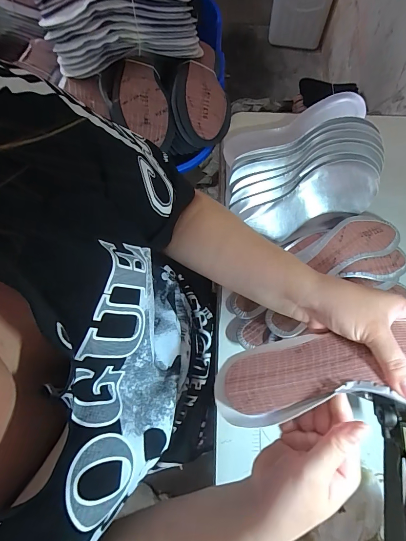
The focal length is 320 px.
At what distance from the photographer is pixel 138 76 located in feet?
1.768

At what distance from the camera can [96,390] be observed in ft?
0.942

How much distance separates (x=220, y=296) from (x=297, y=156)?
0.858 feet

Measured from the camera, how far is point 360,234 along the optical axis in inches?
17.63

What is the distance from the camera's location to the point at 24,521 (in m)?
0.214

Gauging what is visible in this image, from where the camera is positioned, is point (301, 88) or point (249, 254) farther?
point (301, 88)

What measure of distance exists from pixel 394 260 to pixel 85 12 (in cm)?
59.3

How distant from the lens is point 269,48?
151.8 centimetres

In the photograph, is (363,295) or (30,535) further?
(363,295)

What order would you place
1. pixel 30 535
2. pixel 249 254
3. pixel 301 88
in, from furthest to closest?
pixel 301 88
pixel 249 254
pixel 30 535

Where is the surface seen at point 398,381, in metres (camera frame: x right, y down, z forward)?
(0.160, 0.088, 0.248)

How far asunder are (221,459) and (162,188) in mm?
379

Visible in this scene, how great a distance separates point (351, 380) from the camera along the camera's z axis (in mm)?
267

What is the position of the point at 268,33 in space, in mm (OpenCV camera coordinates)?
(341, -1209, 1497)

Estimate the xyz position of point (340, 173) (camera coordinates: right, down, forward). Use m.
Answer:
(0.218, -0.154, 0.464)

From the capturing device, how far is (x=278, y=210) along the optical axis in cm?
50.3

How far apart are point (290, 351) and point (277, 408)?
0.176 ft

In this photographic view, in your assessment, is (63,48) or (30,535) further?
(63,48)

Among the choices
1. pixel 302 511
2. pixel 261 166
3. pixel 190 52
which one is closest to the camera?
pixel 302 511

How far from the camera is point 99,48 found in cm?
50.1

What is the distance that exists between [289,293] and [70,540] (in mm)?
246

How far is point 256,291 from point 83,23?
1.598 feet

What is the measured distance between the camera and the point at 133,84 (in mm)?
538
